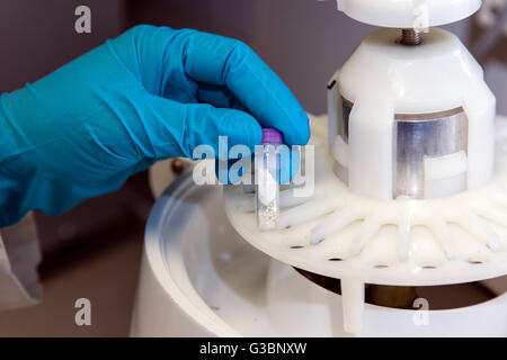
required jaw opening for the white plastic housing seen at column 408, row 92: 8 centimeters
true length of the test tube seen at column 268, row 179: 5 centimeters
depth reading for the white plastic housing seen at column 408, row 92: 59 centimeters
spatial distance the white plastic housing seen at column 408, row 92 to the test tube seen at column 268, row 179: 8 centimeters
